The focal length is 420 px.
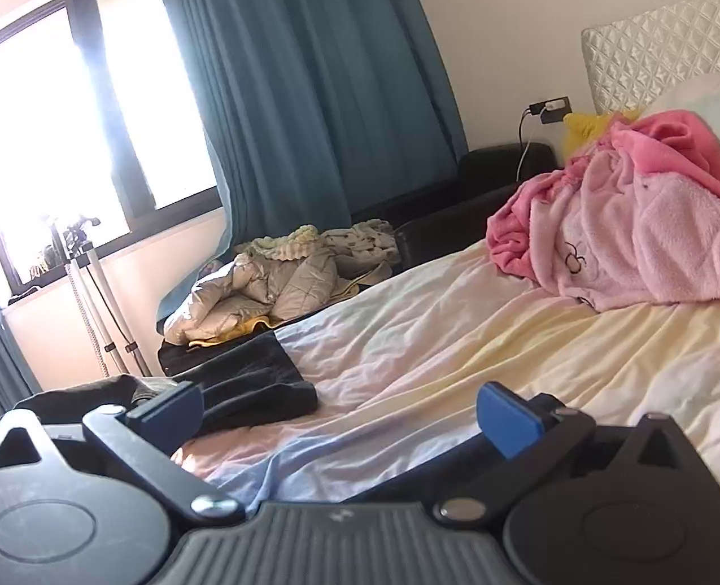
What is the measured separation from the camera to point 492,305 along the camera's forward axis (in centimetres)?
61.6

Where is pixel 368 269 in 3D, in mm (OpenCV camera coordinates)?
(28, -77, 1422)

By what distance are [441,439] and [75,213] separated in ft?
4.48

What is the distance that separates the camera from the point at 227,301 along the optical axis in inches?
51.69

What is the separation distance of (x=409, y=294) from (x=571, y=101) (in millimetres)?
1028

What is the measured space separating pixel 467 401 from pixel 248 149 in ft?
4.88

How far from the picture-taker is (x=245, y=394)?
0.56 m

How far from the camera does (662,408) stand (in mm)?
302

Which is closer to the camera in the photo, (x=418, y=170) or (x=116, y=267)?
(x=116, y=267)

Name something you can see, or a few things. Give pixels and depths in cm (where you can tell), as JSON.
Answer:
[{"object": "fluffy pink fleece blanket", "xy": [648, 238], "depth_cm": 43.8}, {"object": "beige padded jacket", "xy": [258, 289], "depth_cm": 133.5}, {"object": "quilted cream headboard", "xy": [688, 46]}, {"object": "teal curtains", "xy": [304, 91], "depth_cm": 163.2}]

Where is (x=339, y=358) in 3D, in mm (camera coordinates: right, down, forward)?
(-30, 99, 623)

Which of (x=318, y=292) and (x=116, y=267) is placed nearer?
(x=318, y=292)

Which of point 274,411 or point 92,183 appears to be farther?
point 92,183

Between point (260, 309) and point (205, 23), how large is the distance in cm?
124.3

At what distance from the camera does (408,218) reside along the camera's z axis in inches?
73.18

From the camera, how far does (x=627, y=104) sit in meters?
0.90

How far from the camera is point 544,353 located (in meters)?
0.47

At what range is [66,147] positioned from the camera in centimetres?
158.1
